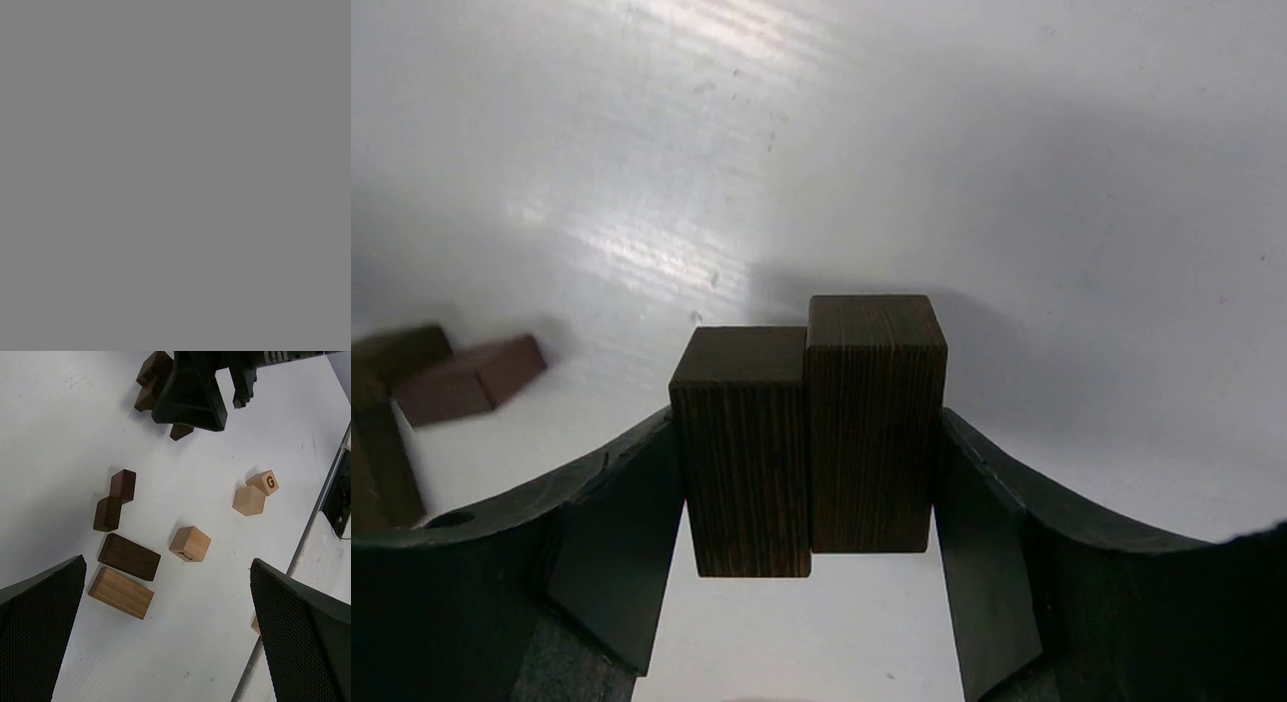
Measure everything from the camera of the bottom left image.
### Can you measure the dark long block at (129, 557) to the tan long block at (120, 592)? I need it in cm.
3.4

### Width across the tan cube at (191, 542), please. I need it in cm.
4.0

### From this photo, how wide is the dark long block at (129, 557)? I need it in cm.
3.0

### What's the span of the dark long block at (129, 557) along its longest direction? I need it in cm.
6.0

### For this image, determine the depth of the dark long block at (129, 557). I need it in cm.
28.3

